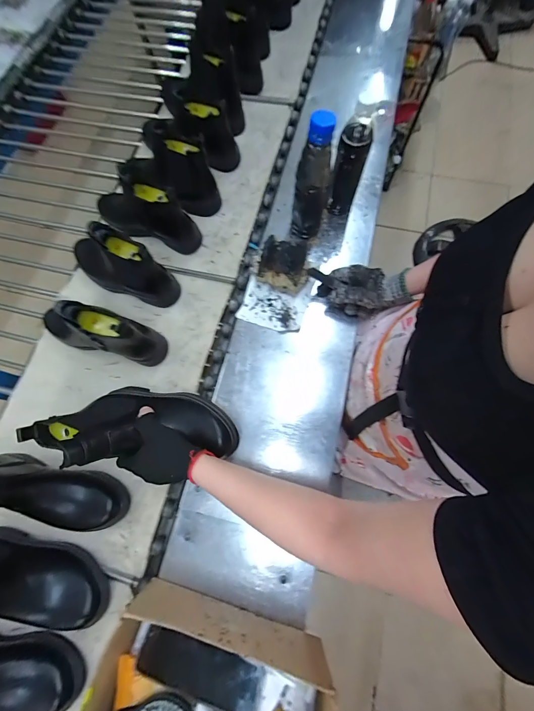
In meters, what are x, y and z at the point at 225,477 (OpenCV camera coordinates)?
(-0.053, 0.155, 0.373)

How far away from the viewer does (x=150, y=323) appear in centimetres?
61.0

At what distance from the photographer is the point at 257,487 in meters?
0.368

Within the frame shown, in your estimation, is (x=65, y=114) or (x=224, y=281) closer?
(x=224, y=281)

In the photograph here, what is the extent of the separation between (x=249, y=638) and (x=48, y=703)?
0.300 meters

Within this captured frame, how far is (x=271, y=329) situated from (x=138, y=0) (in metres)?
1.295

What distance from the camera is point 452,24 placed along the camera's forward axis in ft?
3.223

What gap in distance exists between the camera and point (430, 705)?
3.156 ft

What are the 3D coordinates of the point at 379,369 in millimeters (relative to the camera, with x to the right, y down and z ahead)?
(166, 21, 434)

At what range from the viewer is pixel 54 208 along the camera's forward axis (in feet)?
2.393

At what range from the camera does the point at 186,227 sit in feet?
1.975

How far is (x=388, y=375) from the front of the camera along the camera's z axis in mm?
412

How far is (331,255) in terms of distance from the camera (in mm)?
616

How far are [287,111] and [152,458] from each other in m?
0.908

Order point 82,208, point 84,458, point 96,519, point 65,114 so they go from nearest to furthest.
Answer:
point 84,458
point 96,519
point 82,208
point 65,114

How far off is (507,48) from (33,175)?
2676 millimetres

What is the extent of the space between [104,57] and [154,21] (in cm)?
23.1

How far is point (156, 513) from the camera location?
506mm

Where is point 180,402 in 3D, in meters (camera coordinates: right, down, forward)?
(-0.137, 0.074, 0.468)

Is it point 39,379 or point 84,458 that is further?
point 39,379

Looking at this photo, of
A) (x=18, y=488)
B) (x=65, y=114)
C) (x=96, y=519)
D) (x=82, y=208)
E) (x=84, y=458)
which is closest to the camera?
(x=84, y=458)

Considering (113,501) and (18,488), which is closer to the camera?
(18,488)

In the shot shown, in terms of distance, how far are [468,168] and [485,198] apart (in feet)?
0.613
